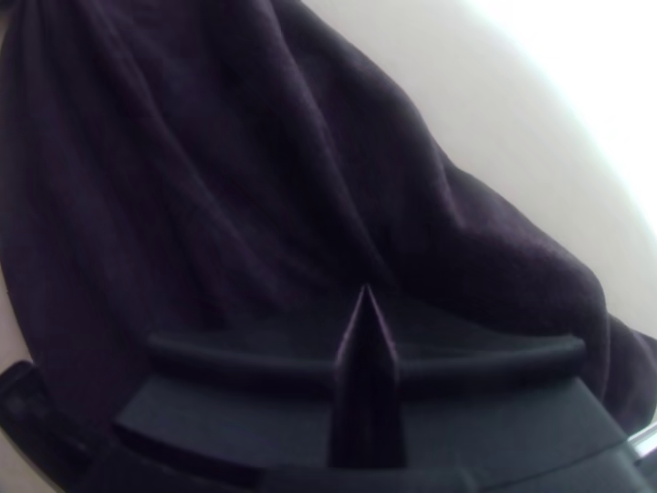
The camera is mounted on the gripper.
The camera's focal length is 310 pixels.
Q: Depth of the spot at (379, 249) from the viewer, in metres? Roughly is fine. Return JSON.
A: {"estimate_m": 0.12}
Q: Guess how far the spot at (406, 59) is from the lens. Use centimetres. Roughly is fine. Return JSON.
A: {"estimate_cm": 12}
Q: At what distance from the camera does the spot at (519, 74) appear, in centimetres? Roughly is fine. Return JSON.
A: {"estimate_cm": 14}
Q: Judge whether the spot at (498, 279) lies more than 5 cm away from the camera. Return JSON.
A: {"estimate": true}
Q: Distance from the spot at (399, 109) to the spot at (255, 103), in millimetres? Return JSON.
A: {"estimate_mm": 60}
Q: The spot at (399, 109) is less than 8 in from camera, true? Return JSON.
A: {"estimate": true}
